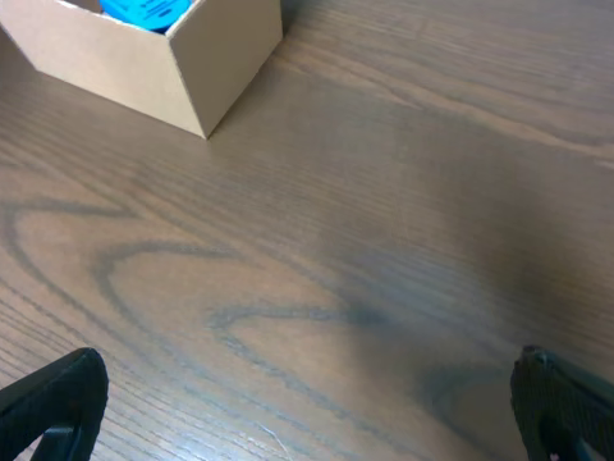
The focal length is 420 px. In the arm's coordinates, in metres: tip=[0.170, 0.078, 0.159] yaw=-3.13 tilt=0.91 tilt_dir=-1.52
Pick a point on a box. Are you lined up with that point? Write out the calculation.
Box: at (177, 74)
Where the gripper would land if it went straight down: (318, 420)
Offset right in the picture ~ -0.093 m
Offset up in the picture ~ 0.205 m
Picture right, in the arm's axes = (cos(yaw), sin(yaw)) = (cos(-3.13), sin(-3.13)) = (-1.000, -0.012)
Picture up, in the arm's axes = (-sin(yaw), cos(yaw)) = (0.012, -1.000)
Move = offset right * picture right + offset up * picture up = -0.093 * (-1.000, -0.012) + 0.205 * (0.012, -1.000) = (0.095, -0.204) m
Target = tip + move = (0.170, 0.078) + (0.095, -0.204) = (0.265, -0.126) m
Distance to move = sqrt(0.095**2 + (-0.204)**2) = 0.225 m
Lined up (within 0.02 m)? 0.225 >= 0.02, so no
